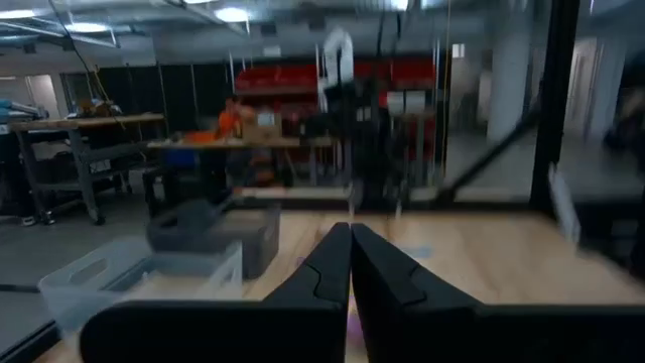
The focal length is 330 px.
Query: What is the distance between the camera and the point at (x=52, y=171) (m)? Number only.
Result: 3.32
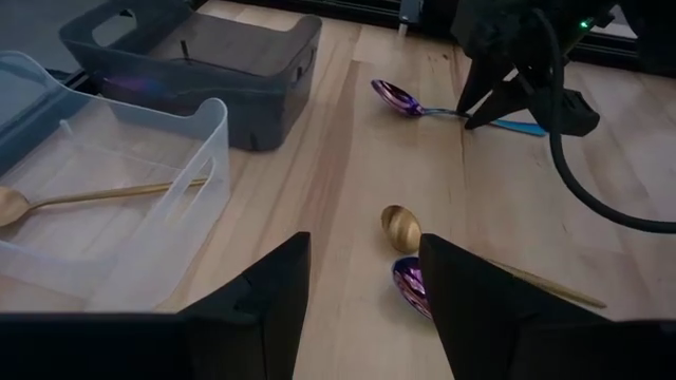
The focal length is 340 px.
Query: What is the distance between the camera and the point at (x=166, y=277) (m)? Number only.
Result: 0.23
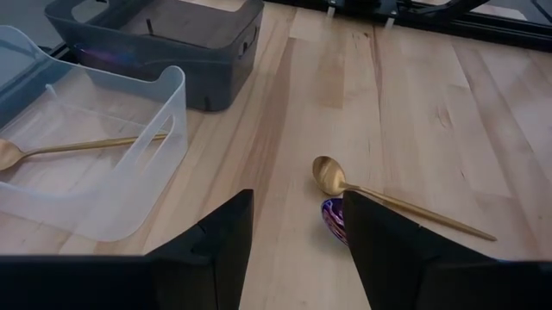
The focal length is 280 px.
Query: What is the distance between the camera and the point at (x=513, y=176) (m)? Number only.
Result: 0.30
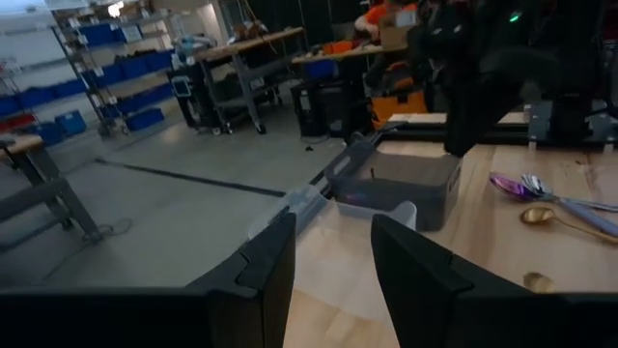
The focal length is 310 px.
Query: What is the distance between the camera and the point at (x=535, y=140) (m)? Number only.
Result: 0.59
